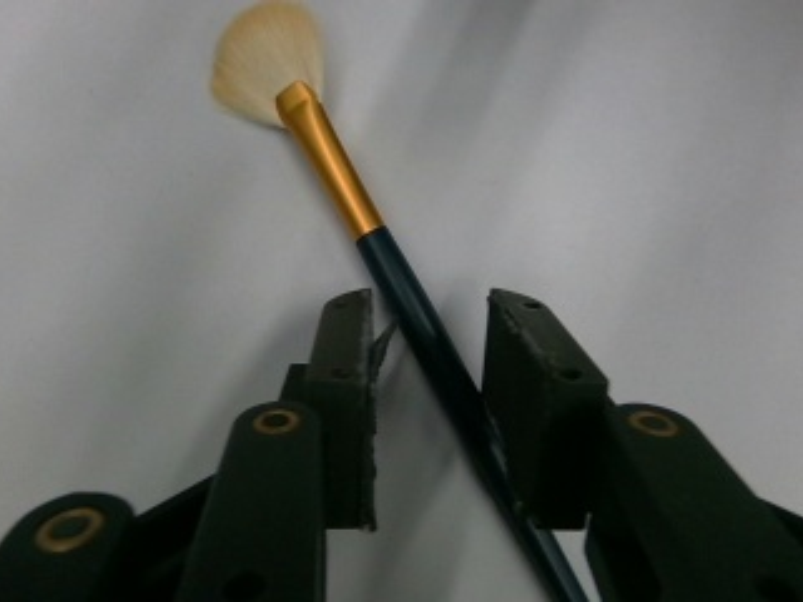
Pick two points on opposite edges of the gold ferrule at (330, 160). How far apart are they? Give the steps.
Actual size ~ 3.4 cm
Edges: (288, 89), (372, 229)
Size in pixels = sqrt((372 - 288)**2 + (229 - 89)**2) = 163 px
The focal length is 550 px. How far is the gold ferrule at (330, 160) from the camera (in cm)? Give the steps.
Distance from the camera = focal length * actual size / size in pixels = 550 * 3.4 / 163 = 11.5 cm
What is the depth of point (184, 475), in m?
0.104
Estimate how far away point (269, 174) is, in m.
0.116
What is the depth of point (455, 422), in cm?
10.9
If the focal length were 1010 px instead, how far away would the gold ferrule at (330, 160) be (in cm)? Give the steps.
Distance from the camera = focal length * actual size / size in pixels = 1010 * 3.4 / 163 = 21.1 cm
